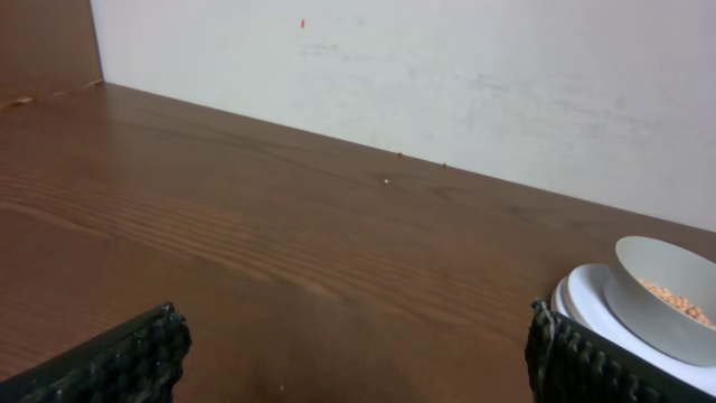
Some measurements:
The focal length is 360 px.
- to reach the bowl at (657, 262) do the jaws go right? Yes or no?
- Yes.
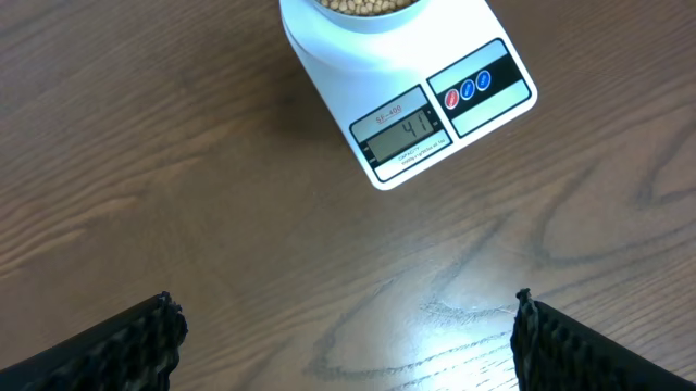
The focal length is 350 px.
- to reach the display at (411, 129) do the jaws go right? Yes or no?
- Yes.
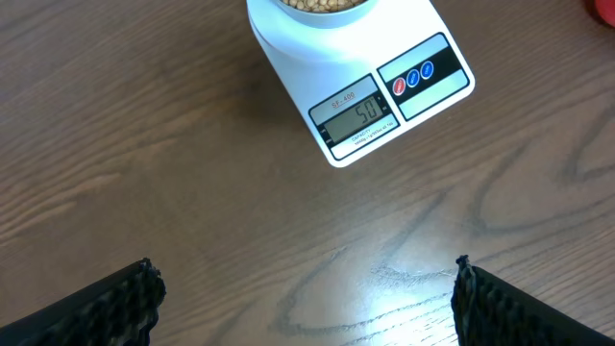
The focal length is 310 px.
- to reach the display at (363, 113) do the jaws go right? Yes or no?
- Yes.
